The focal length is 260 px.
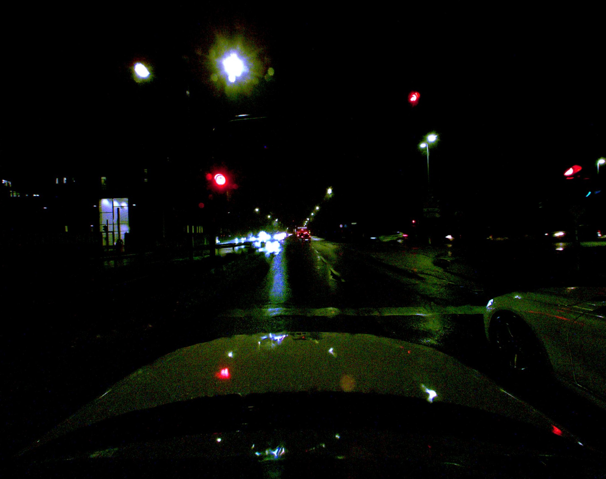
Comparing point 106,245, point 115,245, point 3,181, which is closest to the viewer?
point 3,181

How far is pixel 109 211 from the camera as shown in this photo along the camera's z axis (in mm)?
27679

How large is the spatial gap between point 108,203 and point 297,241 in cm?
2512

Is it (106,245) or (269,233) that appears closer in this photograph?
(106,245)

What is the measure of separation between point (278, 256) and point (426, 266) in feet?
29.5

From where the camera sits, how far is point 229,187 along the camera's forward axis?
8800 mm

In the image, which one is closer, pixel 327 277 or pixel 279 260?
pixel 327 277

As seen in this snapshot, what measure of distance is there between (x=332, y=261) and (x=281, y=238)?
28.5 meters

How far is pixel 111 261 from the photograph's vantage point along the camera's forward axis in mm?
10851

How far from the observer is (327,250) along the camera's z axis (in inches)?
875

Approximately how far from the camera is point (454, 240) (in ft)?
91.6

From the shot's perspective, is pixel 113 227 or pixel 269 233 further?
pixel 269 233

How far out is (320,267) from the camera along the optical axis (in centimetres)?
1177

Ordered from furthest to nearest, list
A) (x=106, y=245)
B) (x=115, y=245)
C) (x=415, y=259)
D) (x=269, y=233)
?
(x=269, y=233), (x=115, y=245), (x=106, y=245), (x=415, y=259)

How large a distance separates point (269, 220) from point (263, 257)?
92.6 ft

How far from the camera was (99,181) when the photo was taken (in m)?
41.9

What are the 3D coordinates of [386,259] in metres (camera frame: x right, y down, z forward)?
(4.61, 1.08, 14.51)

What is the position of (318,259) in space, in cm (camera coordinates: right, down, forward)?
(94, 115, 1521)

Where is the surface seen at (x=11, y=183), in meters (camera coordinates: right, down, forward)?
(-3.02, -0.57, 2.65)

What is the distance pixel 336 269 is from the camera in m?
11.1

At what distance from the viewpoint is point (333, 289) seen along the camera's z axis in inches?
286

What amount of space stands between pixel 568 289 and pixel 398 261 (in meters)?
11.3

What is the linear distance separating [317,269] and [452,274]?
504cm
